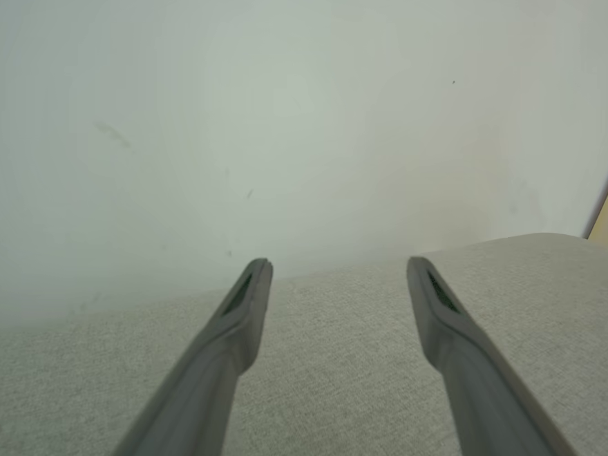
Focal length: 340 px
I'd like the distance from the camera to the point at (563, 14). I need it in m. 0.623 m
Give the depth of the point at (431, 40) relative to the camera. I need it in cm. 54.1 cm
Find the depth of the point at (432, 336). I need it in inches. 3.1 in
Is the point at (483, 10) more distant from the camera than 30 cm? yes
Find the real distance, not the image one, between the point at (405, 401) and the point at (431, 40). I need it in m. 0.569 m
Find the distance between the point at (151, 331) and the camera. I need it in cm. 21.1 cm
